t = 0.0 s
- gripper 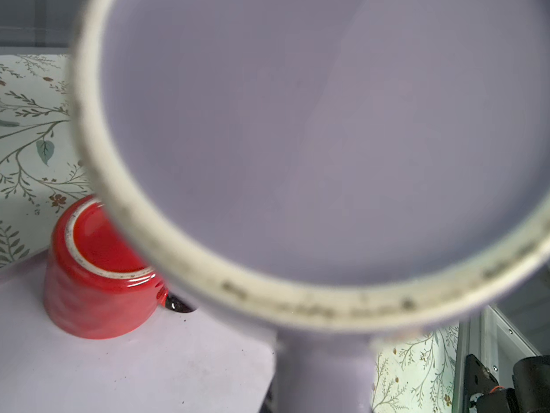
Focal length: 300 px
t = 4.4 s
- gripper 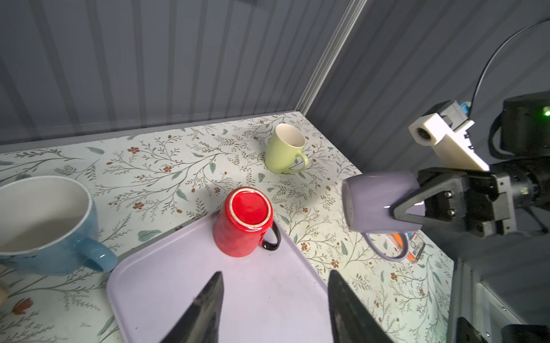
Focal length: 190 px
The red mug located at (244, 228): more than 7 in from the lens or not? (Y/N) Y
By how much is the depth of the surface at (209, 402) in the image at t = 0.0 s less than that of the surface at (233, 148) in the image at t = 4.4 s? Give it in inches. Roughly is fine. 9 in
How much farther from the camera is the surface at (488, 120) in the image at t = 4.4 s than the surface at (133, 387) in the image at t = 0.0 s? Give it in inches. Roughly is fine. 9 in
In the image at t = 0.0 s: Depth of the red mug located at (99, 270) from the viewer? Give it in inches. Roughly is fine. 8 in
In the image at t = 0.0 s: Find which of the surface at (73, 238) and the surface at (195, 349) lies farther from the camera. The surface at (195, 349)
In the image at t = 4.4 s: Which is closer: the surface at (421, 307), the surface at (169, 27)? The surface at (169, 27)
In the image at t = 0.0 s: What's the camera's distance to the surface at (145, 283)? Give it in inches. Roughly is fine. 9 in
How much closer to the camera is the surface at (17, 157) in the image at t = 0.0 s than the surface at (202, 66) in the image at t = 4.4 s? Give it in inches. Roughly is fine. 5 in
